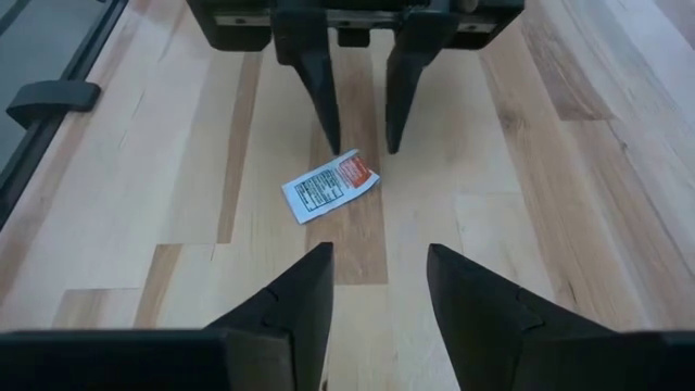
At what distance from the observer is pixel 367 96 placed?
0.26 metres

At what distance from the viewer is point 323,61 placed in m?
0.19

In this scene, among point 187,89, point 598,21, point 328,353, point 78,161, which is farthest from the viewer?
point 598,21

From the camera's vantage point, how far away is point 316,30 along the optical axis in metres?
0.19

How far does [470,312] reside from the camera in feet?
0.25

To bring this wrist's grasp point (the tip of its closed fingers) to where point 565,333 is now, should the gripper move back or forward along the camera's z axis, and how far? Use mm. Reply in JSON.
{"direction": "back", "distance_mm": 52}

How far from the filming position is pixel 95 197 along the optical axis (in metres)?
0.22

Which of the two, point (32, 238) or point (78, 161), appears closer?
point (32, 238)

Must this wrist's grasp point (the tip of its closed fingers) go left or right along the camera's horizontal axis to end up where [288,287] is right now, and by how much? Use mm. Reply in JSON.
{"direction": "left", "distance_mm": 23}

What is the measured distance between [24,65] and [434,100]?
0.33 meters

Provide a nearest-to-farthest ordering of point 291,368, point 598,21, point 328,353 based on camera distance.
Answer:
point 291,368, point 328,353, point 598,21

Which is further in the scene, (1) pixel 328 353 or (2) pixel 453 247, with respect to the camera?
(2) pixel 453 247

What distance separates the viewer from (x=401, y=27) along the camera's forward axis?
0.656 ft

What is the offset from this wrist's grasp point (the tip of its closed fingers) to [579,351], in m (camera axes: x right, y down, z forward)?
(0.020, 0.002, -0.063)

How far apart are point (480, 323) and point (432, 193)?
14.8cm

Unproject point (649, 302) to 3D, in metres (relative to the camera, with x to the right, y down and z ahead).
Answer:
(0.154, 0.054, 0.179)

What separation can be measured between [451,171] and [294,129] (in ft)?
0.36

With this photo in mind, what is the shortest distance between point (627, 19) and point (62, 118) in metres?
0.46

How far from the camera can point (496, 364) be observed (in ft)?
0.22

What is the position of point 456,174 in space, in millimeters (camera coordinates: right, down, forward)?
(69, -14, 224)

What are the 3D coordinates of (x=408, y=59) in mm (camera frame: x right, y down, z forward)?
(35, -79, 205)

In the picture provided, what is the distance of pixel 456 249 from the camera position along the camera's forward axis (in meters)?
0.20

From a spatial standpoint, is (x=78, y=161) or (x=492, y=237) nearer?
(x=492, y=237)

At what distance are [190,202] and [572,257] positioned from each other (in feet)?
0.73

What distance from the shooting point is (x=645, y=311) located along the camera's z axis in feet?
0.58

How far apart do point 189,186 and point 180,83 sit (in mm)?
101

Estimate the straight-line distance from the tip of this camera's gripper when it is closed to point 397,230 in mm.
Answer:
96
